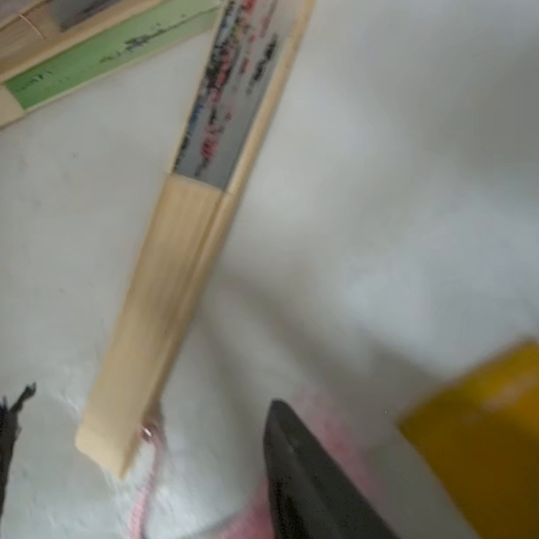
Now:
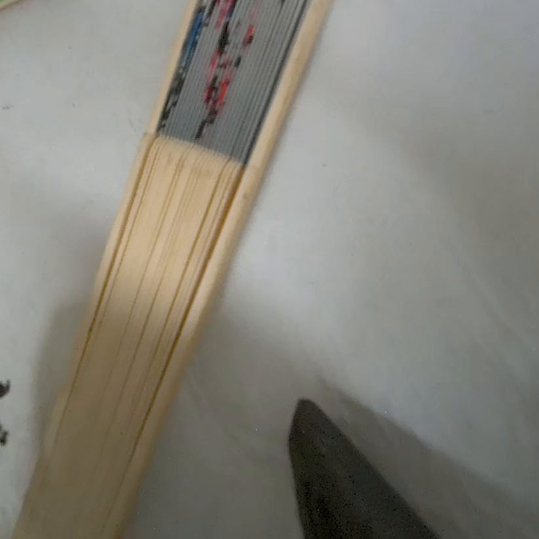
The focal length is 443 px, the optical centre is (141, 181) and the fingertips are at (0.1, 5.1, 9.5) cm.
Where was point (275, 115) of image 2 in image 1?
[244, 162]
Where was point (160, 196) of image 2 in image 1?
[173, 212]
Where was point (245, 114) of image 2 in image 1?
[225, 161]
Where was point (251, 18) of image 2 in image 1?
[229, 103]
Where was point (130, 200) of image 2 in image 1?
[154, 215]
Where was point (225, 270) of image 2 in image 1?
[214, 256]
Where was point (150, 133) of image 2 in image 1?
[168, 172]
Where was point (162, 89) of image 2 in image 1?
[175, 146]
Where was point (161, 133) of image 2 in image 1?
[174, 172]
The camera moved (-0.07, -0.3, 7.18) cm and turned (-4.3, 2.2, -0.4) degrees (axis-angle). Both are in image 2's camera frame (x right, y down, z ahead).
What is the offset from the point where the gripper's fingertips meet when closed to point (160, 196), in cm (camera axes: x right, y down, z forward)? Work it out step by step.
Match in image 1: (173, 212)
Lens distortion: small, but non-square pixels can throw off triangulation
Depth by eye ~ 11.6 cm
Right of the camera = (x - centre x) * depth / focal length = (160 - 141) * 11.6 / 443 = 0.5 cm
Down from the camera = (y - centre y) * depth / focal length = (196 - 181) * 11.6 / 443 = 0.4 cm
Offset = (right, down, depth) - fingertips = (0.5, 0.4, 11.6) - (0.1, 5.1, 9.5) = (0.4, -4.7, 2.1) cm
Between the fingers? no
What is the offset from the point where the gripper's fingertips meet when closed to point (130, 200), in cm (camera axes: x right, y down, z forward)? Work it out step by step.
Match in image 1: (154, 215)
Lens distortion: small, but non-square pixels can throw off triangulation
Depth by eye ~ 11.9 cm
Right of the camera = (x - centre x) * depth / focal length = (130 - 141) * 11.9 / 443 = -0.3 cm
Down from the camera = (y - centre y) * depth / focal length = (200 - 181) * 11.9 / 443 = 0.5 cm
Offset = (right, down, depth) - fingertips = (-0.3, 0.5, 11.9) - (0.1, 5.1, 9.5) = (-0.4, -4.6, 2.4) cm
Between the fingers? no
